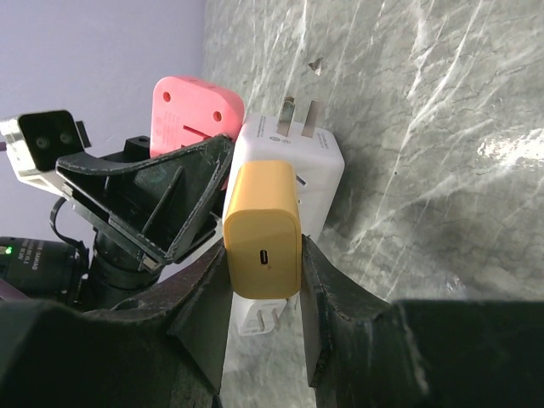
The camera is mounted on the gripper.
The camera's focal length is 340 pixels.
Question: With only the camera's flash lighting them and equally reflective surfaces, which should I tell someone will look brighter, the white charger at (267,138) or the yellow plug?
Answer: the yellow plug

Question: Were the two exactly the same model, which would appear tinier in this gripper's view, the white charger or the yellow plug?
Answer: the white charger

